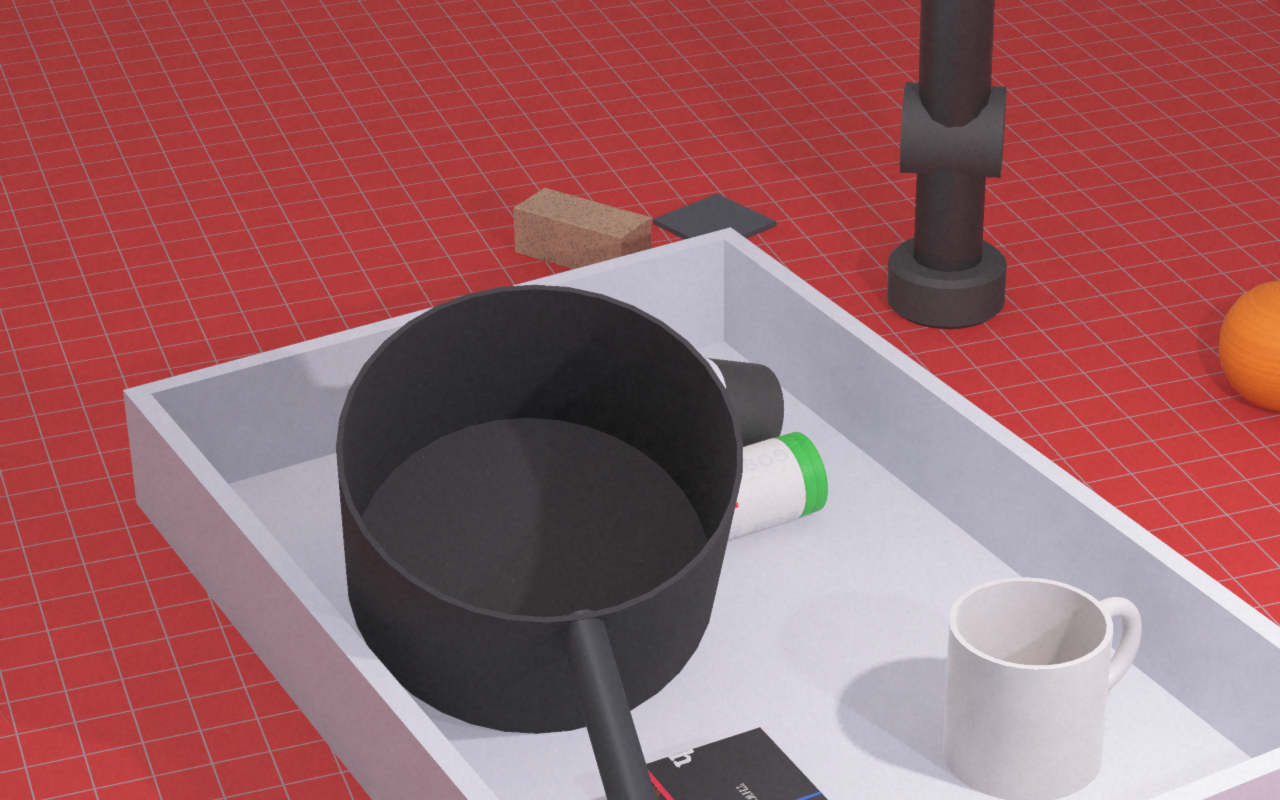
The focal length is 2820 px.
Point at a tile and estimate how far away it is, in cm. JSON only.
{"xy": [714, 218], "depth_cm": 193.1}
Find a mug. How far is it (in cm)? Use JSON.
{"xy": [1030, 706], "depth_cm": 134.1}
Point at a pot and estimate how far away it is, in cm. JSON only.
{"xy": [538, 512], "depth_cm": 149.4}
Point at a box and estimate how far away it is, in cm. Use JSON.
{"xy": [577, 230], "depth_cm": 185.8}
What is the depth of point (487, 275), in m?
1.87
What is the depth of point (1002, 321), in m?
1.80
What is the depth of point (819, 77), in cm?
215.0
